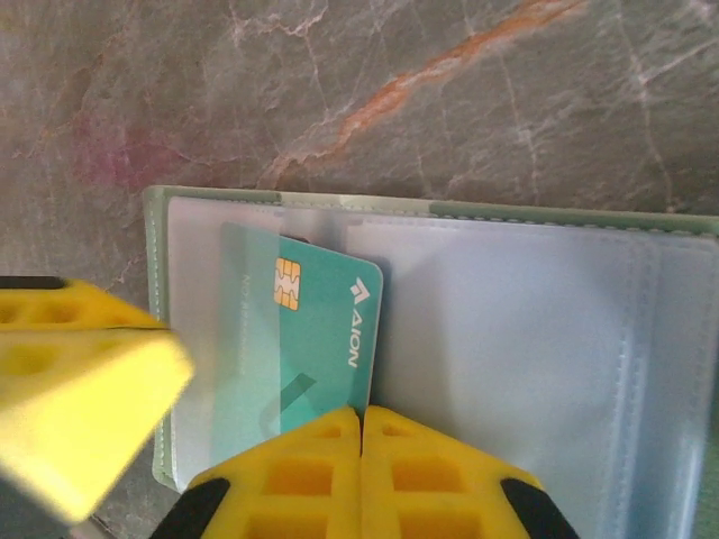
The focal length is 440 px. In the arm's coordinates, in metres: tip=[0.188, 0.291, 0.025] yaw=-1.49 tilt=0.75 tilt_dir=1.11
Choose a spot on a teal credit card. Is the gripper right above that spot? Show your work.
Teal credit card: at (326, 326)
Where the gripper would land: (392, 415)
Gap right in the image ≈ -0.010 m
Gap up in the image ≈ 0.021 m
Image right, in the arm's axes = (cos(yaw), sin(yaw)) = (cos(-1.49), sin(-1.49)) = (0.081, -0.997)
Image up, in the arm's axes = (-sin(yaw), cos(yaw)) = (0.997, 0.081)
Move = gap right × image right + gap up × image up = -0.010 × (0.081, -0.997) + 0.021 × (0.997, 0.081) = (0.020, 0.012) m
Goal = tip + move = (0.188, 0.291) + (0.020, 0.012) = (0.208, 0.303) m
Length of the move = √(0.020² + 0.012²) = 0.023 m
Lined up (within 0.02 m)? 0.023 ≥ 0.02, so no
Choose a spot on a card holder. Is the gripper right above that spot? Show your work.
Card holder: at (506, 211)
Where the gripper would land: (392, 415)
Gap right in the image ≈ 0.025 m
Gap up in the image ≈ 0.046 m
Image right, in the arm's axes = (cos(yaw), sin(yaw)) = (cos(-1.49), sin(-1.49)) = (0.081, -0.997)
Image up, in the arm's axes = (-sin(yaw), cos(yaw)) = (0.997, 0.081)
Move = gap right × image right + gap up × image up = 0.025 × (0.081, -0.997) + 0.046 × (0.997, 0.081) = (0.048, -0.021) m
Goal = tip + move = (0.188, 0.291) + (0.048, -0.021) = (0.236, 0.270) m
Length of the move = √(0.048² + (-0.021)²) = 0.052 m
Lined up (within 0.02 m)? 0.052 ≥ 0.02, so no
